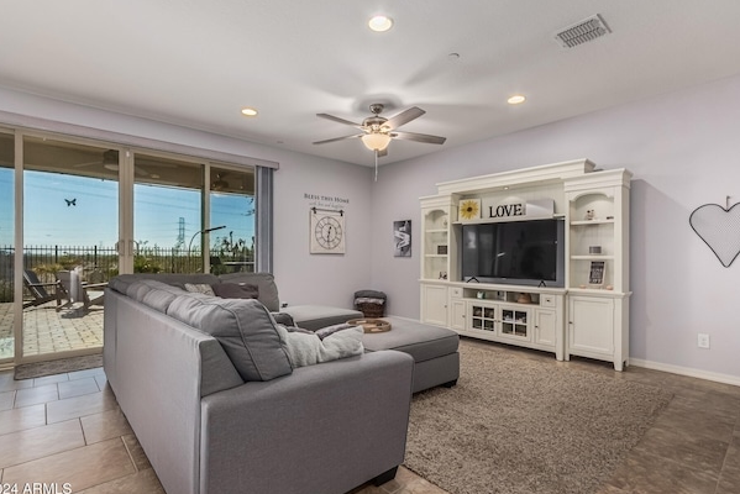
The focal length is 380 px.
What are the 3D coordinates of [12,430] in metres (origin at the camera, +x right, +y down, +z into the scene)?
(-2.18, 1.12, 2.37)

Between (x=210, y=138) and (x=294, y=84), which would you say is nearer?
(x=294, y=84)

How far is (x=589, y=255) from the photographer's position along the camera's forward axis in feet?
12.7

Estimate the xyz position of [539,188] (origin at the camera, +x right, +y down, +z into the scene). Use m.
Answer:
(2.03, -0.70, 4.50)

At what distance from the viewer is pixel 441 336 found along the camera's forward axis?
118 inches

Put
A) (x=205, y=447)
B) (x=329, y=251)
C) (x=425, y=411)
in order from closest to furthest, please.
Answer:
(x=205, y=447) < (x=425, y=411) < (x=329, y=251)

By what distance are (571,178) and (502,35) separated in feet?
6.14

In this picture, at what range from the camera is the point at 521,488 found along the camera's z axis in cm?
174

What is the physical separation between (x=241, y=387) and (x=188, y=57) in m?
2.74

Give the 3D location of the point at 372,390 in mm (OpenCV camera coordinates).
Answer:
(13, 635, 1672)

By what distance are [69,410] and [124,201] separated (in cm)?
241

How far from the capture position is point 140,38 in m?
2.76

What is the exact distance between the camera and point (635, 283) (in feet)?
12.2

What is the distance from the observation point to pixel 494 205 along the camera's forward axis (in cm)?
490

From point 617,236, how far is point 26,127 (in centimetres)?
577

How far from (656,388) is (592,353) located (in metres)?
0.67

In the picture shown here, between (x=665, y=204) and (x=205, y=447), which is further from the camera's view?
(x=665, y=204)

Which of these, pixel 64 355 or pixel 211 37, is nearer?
pixel 211 37

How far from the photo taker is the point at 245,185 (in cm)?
533

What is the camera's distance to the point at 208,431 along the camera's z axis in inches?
48.8

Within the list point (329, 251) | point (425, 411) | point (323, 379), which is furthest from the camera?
point (329, 251)

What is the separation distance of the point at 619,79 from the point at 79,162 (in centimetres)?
536

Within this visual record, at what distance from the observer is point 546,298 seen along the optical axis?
402 centimetres
